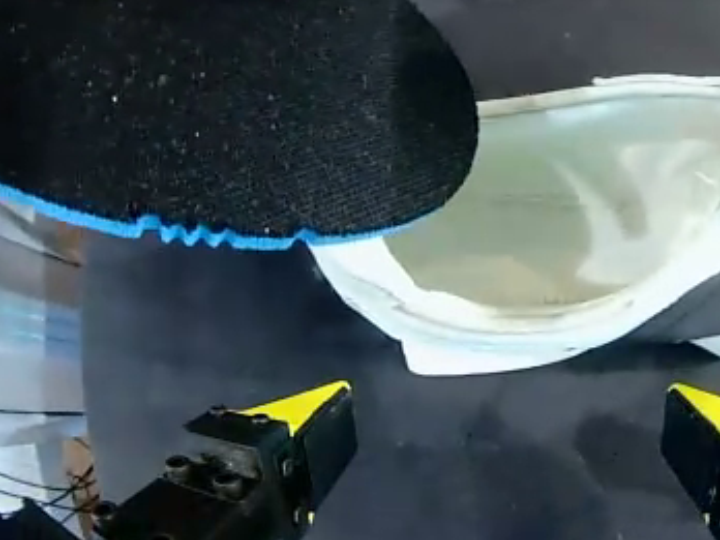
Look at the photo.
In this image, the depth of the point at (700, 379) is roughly 15.6 centimeters.
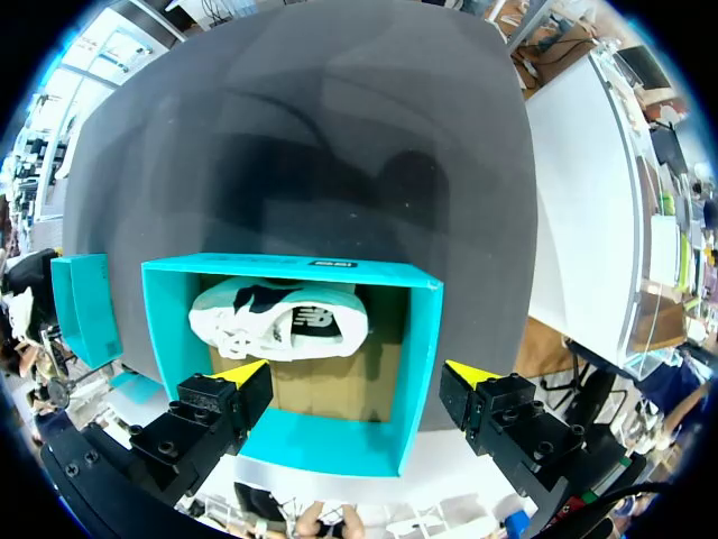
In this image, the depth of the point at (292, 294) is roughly 27.3 centimeters.
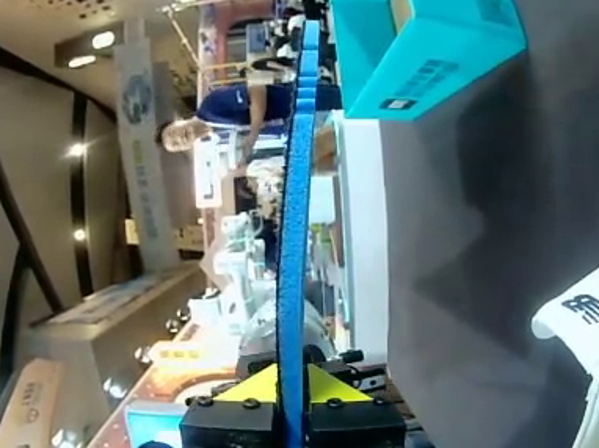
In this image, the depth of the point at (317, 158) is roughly 146.5 centimeters.
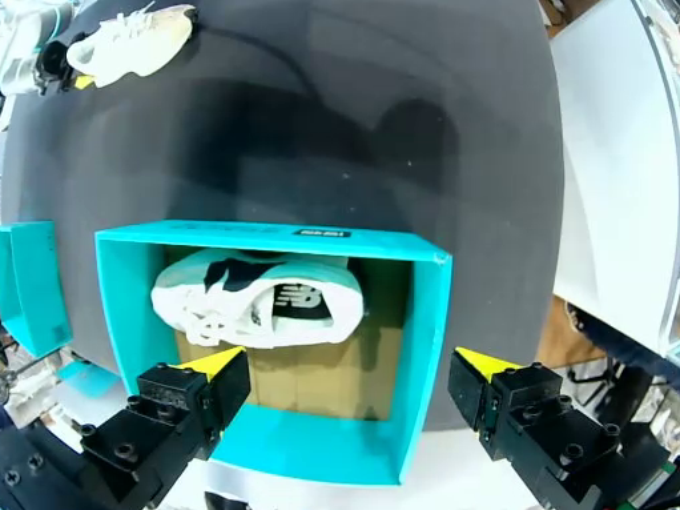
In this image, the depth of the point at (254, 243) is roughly 21.9 centimeters.
